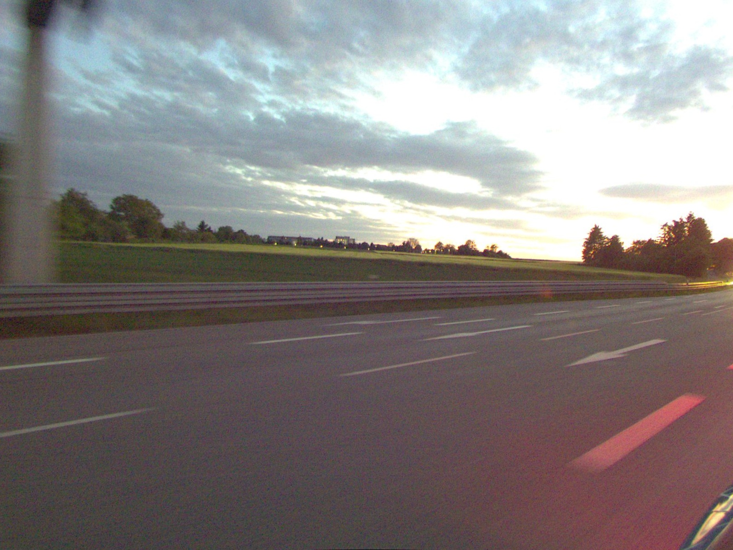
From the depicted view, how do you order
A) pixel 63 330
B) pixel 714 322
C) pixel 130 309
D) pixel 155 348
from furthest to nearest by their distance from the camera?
1. pixel 714 322
2. pixel 130 309
3. pixel 63 330
4. pixel 155 348

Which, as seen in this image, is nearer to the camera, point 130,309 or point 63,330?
point 63,330

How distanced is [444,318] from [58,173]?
11626 millimetres

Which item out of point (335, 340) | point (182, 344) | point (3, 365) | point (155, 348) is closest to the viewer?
point (3, 365)

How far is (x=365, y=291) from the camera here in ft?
58.2

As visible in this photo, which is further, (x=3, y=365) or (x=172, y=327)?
(x=172, y=327)

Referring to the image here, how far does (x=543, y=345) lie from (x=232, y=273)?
822 inches

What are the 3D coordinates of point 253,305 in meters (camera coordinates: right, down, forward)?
(-3.61, 0.95, 14.61)

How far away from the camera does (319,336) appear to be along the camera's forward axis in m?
10.6

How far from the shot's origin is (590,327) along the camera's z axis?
12.8m

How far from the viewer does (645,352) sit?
8.87m

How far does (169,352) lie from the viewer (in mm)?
8328

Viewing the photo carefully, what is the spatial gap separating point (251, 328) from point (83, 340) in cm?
377

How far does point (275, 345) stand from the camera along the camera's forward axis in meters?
9.31

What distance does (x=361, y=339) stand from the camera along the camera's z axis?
10188 mm

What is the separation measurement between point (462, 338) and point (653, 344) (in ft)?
13.3

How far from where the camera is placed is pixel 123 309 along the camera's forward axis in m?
12.0

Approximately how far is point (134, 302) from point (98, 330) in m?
1.05

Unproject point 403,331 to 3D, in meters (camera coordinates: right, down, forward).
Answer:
(0.95, 1.39, 11.76)

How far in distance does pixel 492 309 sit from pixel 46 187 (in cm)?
1589

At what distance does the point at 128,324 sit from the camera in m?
12.4

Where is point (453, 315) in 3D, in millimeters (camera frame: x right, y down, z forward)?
(3153, 1395, 16416)

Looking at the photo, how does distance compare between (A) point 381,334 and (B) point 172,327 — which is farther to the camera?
(B) point 172,327
